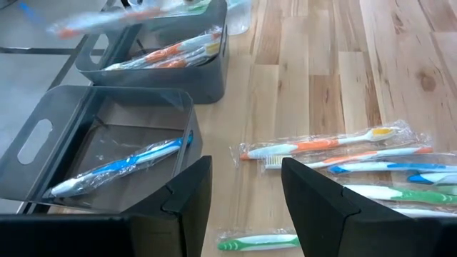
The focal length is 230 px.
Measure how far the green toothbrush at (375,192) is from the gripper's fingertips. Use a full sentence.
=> Measured from the fingertips, the green toothbrush at (375,192) is 20cm away.
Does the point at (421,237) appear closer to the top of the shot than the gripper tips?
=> No.
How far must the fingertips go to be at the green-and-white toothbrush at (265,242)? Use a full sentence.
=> The gap between the jaw tips and the green-and-white toothbrush at (265,242) is about 16cm.
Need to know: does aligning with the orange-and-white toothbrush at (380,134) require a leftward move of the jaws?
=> No
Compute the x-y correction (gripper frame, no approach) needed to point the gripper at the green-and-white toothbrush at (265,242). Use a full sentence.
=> To center the green-and-white toothbrush at (265,242) on the tool axis, the gripper moves 3cm to the right and 13cm down.
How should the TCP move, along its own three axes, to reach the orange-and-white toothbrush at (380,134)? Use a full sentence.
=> In the gripper's own frame, the offset from the fingertips to the orange-and-white toothbrush at (380,134) is 17cm to the right, 4cm down and 16cm forward.
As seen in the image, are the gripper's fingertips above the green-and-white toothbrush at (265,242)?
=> Yes.
